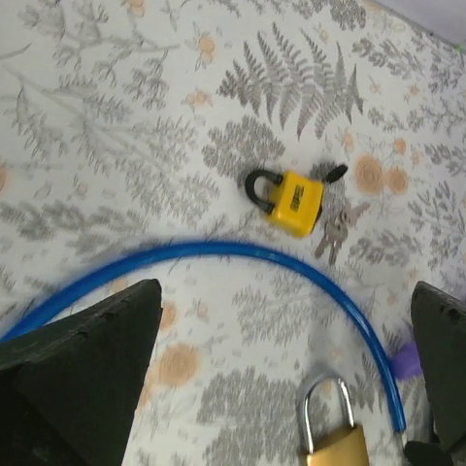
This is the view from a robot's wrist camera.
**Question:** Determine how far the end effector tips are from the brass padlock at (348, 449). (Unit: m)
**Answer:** 0.28 m from the fingertips.

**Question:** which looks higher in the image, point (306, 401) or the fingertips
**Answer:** In the image, the fingertips appear higher than point (306, 401).

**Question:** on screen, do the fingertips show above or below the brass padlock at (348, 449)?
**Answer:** In the image, the fingertips are above the brass padlock at (348, 449).

